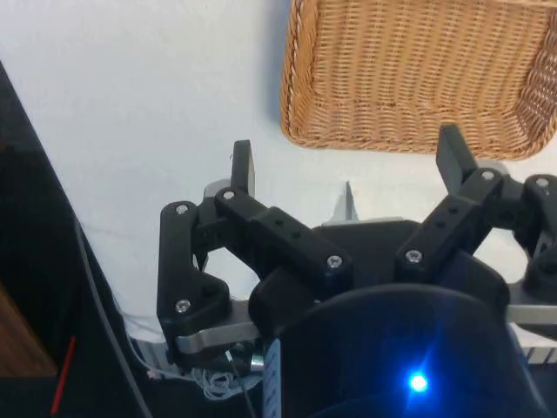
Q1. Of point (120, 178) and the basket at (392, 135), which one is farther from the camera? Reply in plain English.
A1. Of the pair the basket at (392, 135) and point (120, 178), the one farther out is point (120, 178).

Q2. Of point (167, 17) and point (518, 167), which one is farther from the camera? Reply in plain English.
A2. Of the pair point (518, 167) and point (167, 17), the one farther out is point (518, 167).

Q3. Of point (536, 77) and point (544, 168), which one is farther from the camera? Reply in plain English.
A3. Of the pair point (544, 168) and point (536, 77), the one farther out is point (544, 168).

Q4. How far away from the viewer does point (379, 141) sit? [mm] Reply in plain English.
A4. From the viewpoint of this photo, point (379, 141) is 595 millimeters away.

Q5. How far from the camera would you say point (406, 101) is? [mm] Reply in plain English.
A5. The camera sees point (406, 101) at a depth of 603 millimeters.

